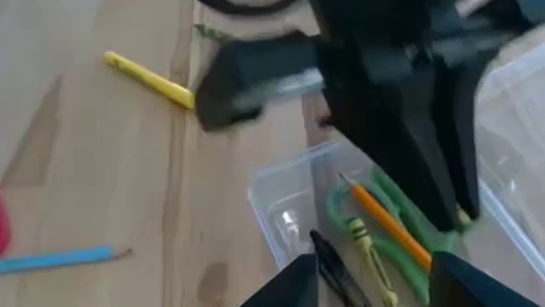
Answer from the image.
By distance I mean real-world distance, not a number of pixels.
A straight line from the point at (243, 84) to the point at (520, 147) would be 9.6 inches long.
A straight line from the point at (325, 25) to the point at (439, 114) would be 2.6 inches long.
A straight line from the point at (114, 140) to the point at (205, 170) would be 3.0 inches long.
